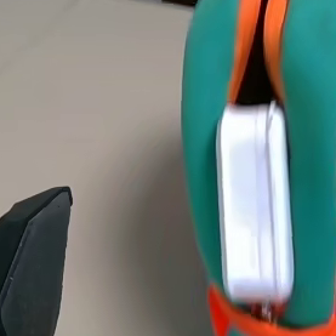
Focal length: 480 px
> To pick up the case near (256,203), how wide is it across (cm)? Roughly is fine. Number only.
3
> Let me know the depth of the case near (256,203). In cm, please. Roughly is fine. Number only.
20
> The length of the case near (256,203) is what (cm)? Roughly is fine. Number only.
9
